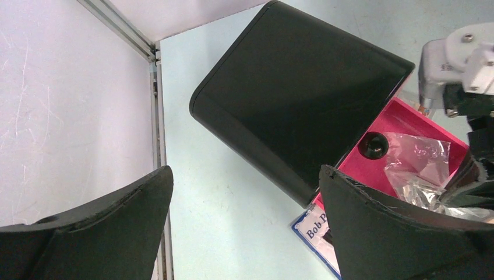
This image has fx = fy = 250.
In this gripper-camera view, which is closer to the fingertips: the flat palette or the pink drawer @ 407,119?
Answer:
the flat palette
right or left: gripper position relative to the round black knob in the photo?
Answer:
left
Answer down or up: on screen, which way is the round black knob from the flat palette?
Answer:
down
